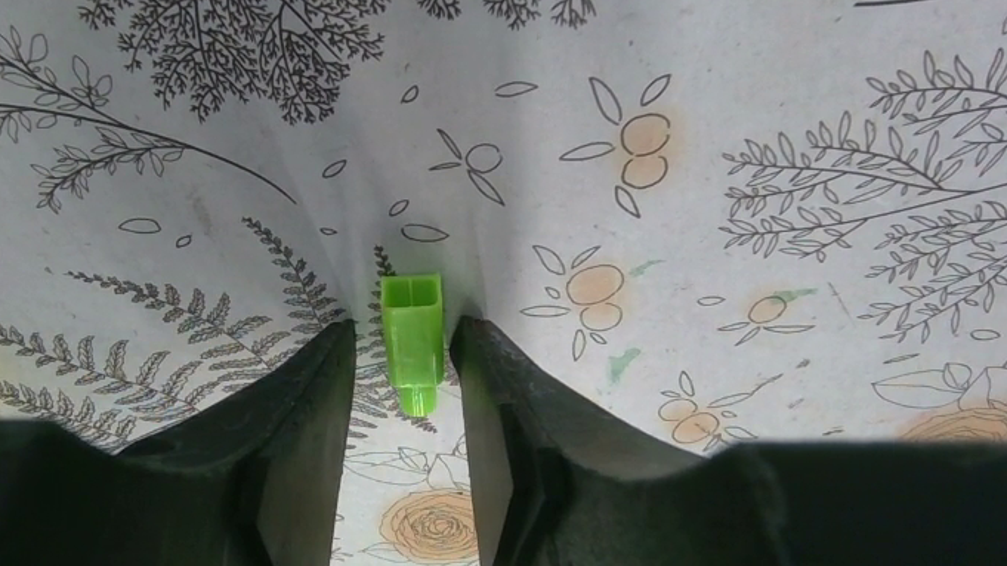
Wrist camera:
How far back from the lens is the green cap at <410, 322>? (Unit: inches)
Answer: 5 in
